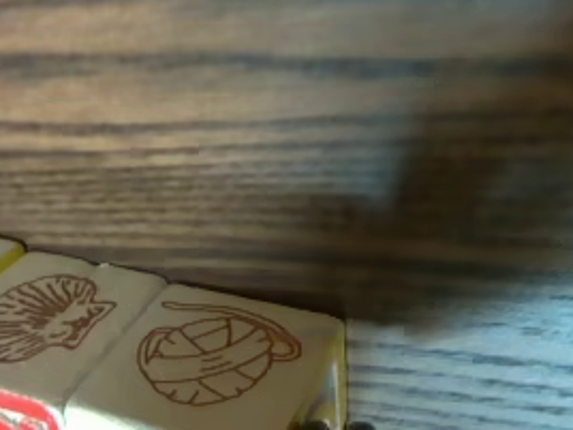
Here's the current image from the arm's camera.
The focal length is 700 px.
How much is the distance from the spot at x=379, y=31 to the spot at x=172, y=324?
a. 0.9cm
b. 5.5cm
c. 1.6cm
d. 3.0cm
b. 5.5cm
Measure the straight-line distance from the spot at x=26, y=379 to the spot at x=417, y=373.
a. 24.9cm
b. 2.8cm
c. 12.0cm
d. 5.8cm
d. 5.8cm
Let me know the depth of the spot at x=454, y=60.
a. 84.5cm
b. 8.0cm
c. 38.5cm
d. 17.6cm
b. 8.0cm
